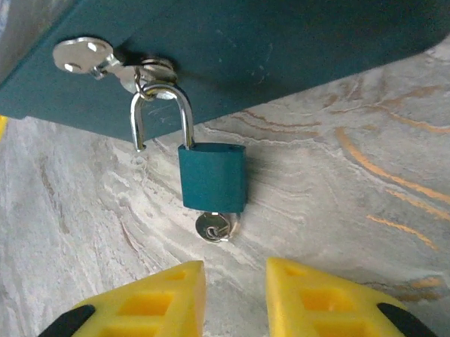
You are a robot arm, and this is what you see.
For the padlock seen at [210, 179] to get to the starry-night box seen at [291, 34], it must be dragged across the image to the right.
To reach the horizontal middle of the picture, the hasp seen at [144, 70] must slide right.
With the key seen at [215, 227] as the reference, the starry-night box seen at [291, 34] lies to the right in the picture.
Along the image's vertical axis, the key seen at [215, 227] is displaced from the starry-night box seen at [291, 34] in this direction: down.
